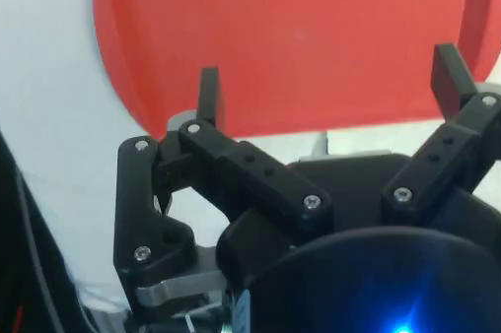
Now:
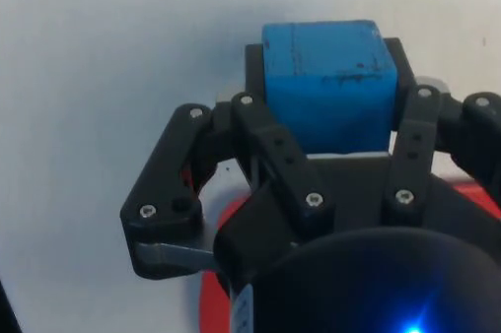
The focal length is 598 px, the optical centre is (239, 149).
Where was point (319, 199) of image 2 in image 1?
moved
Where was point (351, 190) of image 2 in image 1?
moved
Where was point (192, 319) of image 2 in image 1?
[97, 45]
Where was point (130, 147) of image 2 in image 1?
out of view
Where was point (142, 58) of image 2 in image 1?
out of view
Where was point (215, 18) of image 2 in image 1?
out of view
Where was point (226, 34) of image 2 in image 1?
out of view
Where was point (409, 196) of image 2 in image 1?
moved
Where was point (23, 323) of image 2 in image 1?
out of view
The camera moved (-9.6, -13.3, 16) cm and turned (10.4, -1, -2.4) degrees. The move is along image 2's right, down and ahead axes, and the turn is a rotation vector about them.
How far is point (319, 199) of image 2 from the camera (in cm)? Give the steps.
Match in image 1: it moved, so can't triangulate
Depth ≈ 13.5 cm
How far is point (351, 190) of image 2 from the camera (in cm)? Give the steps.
Match in image 1: it moved, so can't triangulate
Depth ≈ 14.6 cm
